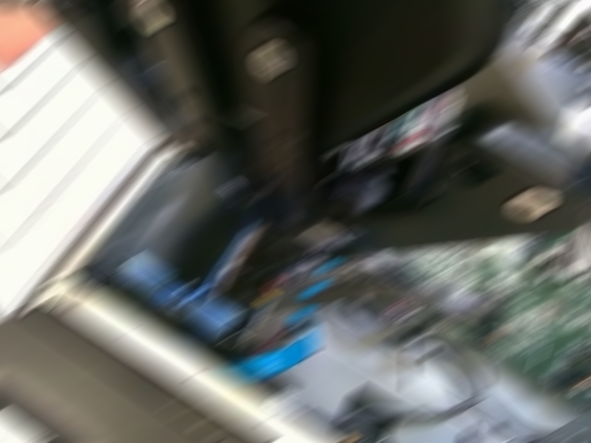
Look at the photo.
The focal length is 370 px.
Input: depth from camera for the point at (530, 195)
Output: Around 69 mm.
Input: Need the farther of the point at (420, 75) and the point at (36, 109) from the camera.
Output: The point at (36, 109).
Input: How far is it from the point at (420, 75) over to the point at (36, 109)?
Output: Around 389 mm.
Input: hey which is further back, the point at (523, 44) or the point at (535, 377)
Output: The point at (535, 377).
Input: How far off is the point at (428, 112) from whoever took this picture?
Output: Around 279 mm.
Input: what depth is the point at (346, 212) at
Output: Around 107 mm.
